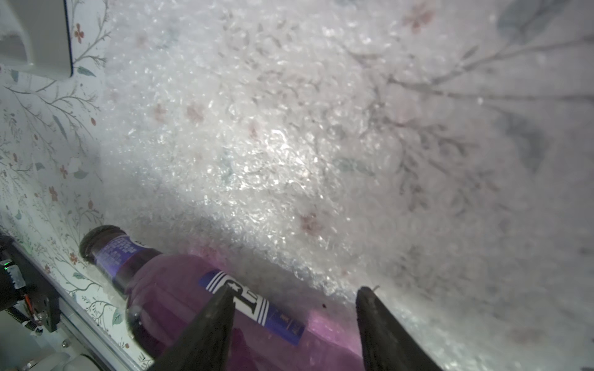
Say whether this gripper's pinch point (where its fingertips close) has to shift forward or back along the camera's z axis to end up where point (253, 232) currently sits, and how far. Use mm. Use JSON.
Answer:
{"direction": "forward", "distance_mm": 44}

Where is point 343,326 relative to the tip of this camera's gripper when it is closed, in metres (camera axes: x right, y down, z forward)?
(0.029, 0.030, 0.029)

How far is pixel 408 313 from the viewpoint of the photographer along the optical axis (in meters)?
0.11

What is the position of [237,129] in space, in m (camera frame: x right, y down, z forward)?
(-0.036, -0.031, 0.130)

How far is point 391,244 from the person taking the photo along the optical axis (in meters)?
0.11

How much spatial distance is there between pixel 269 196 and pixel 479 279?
4.35 inches

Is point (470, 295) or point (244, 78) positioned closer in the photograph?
point (470, 295)

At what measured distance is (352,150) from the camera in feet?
0.35

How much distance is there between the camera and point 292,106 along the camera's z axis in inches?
4.48

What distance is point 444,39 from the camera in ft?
0.28

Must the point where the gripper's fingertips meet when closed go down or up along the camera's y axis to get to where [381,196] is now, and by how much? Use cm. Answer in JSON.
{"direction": "up", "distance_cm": 4.4}

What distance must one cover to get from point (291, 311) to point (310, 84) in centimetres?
13.1

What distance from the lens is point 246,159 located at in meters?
0.13

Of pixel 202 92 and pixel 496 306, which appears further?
pixel 202 92

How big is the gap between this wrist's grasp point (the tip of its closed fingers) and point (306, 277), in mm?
34

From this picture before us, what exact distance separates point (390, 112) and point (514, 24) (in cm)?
4.8

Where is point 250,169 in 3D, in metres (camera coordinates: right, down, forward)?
(-0.028, -0.007, 0.131)

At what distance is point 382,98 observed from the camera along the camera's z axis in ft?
0.32

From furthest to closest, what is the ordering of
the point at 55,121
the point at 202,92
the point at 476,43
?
1. the point at 55,121
2. the point at 202,92
3. the point at 476,43

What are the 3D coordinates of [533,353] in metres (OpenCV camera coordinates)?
(0.104, 0.070, 0.090)

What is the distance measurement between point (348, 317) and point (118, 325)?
10.89 inches

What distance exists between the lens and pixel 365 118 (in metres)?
0.10

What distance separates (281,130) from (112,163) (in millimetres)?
176

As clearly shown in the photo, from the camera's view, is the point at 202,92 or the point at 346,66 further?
the point at 202,92

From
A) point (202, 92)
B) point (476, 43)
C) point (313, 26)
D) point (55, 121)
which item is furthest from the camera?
point (55, 121)

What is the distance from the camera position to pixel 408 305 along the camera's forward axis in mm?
107

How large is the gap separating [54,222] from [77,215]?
0.07 metres
